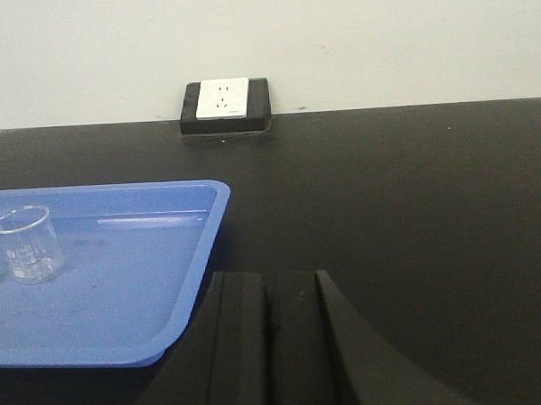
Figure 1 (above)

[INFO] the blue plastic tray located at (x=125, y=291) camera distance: 39.4 cm
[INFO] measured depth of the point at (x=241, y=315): 9.5 cm
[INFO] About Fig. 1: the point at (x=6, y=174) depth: 67.0 cm
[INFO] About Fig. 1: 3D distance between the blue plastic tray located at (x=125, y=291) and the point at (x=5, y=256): 12.4 cm
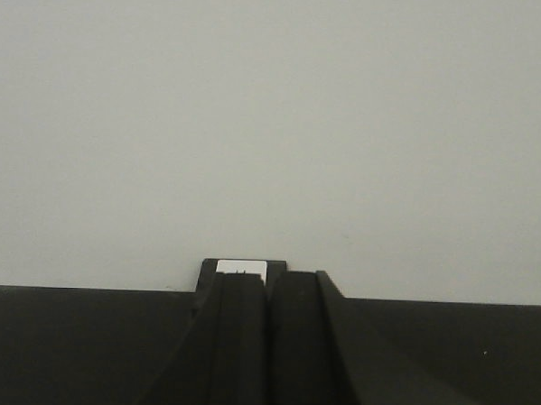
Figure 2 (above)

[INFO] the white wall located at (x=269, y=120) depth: 73.9 cm
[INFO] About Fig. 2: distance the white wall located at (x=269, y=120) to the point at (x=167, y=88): 17.9 cm
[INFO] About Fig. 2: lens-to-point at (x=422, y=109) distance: 71.0 cm
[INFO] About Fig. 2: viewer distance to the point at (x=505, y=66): 68.0 cm
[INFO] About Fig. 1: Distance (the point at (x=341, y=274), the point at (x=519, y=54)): 58.5 cm
